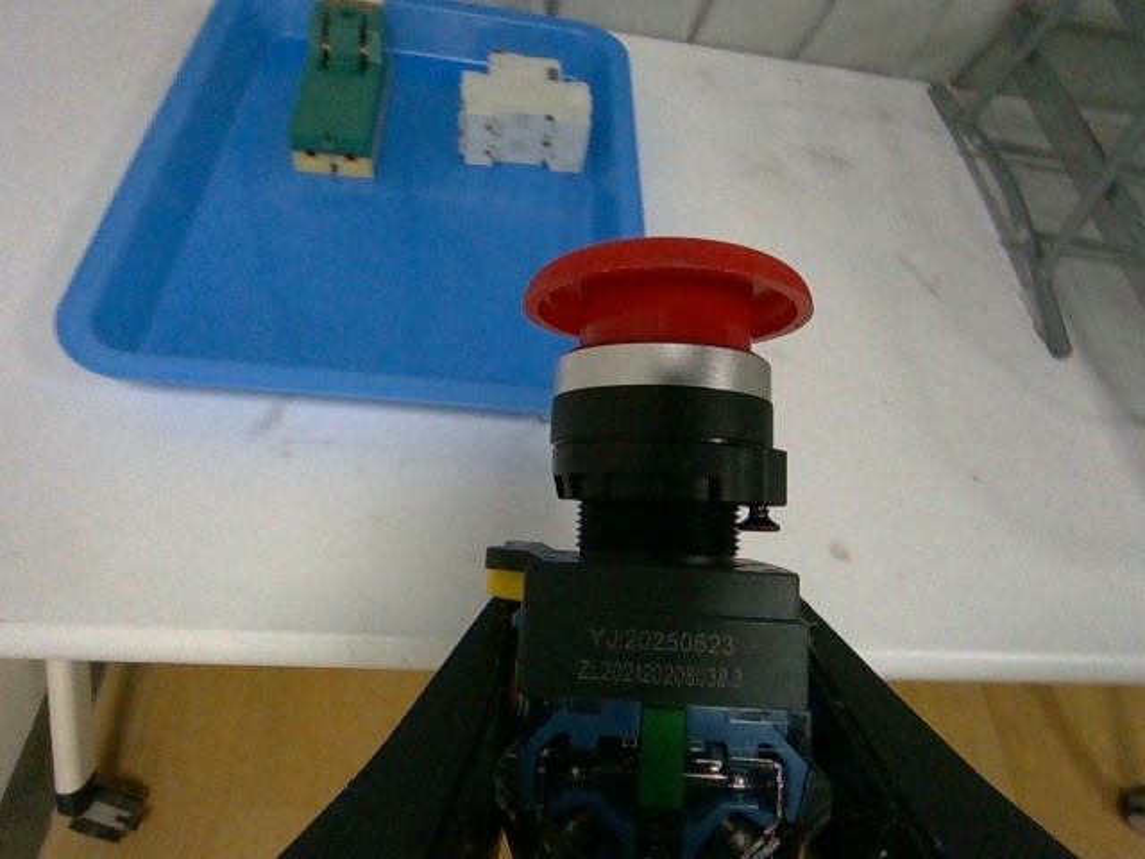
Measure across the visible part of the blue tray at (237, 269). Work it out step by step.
Physical span ~ 26.2 cm
Edge pixels: (126, 177), (642, 219)
Apparent span = sqrt((642 - 126)**2 + (219 - 177)**2) = 518 px
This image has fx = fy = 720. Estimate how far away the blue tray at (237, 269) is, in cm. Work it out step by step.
Depth = focal length * physical span / apparent span = 720 * 26.2 / 518 = 36.4 cm
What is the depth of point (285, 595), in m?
0.280
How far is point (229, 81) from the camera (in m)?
0.423
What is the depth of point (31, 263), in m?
0.349
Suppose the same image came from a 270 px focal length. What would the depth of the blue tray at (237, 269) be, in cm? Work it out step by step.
Depth = focal length * physical span / apparent span = 270 * 26.2 / 518 = 13.7 cm
